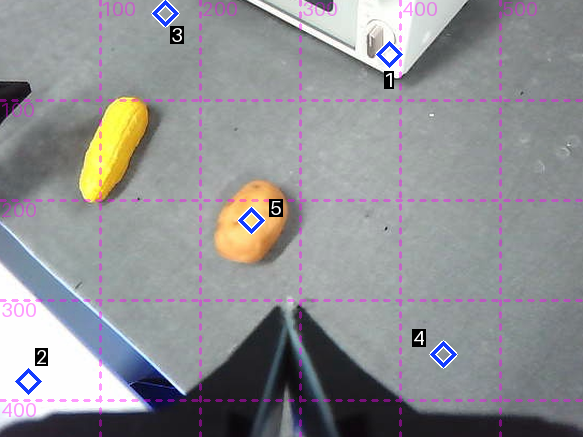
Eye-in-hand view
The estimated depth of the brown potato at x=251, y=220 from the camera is 46.4 cm.
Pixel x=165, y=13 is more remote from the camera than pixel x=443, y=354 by 20.9 cm.
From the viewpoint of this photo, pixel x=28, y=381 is 46.2 cm away.
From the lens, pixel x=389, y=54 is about 53.1 cm away.
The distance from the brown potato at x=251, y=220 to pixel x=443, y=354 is 21.9 cm.
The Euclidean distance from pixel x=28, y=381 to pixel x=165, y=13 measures 48.2 cm.
